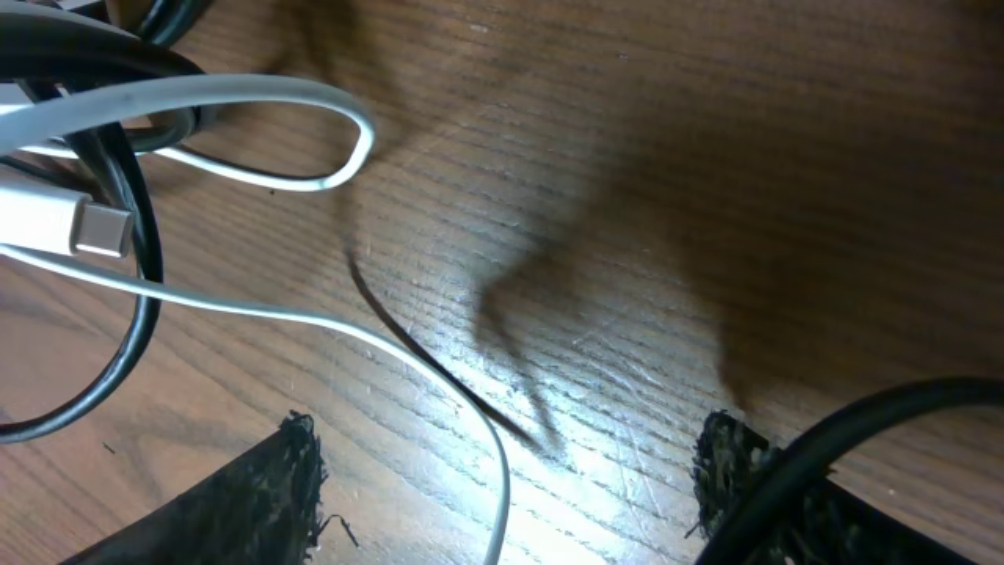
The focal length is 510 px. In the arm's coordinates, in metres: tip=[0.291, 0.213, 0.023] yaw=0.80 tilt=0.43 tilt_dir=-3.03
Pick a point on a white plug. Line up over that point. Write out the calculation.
White plug: pixel (94, 231)
Going straight down, the gripper lands at: (543, 401)
Offset right in the image ≈ -0.079 m
Offset up in the image ≈ 0.043 m
Image right, in the arm's axes = (cos(yaw), sin(yaw)) = (cos(0.80), sin(0.80)) = (0.697, 0.717)
Image up, in the arm's axes = (-sin(yaw), cos(yaw)) = (-0.717, 0.697)
Move = offset right × image right + offset up × image up = -0.079 × (0.697, 0.717) + 0.043 × (-0.717, 0.697) = (-0.086, -0.027) m
New position = tip + move = (0.291, 0.213) + (-0.086, -0.027) = (0.205, 0.186) m
Distance to move = √((-0.086)² + (-0.027)²) = 0.090 m
Lined up to begin with (within 0.02 m)? 0.090 ≥ 0.02, so no
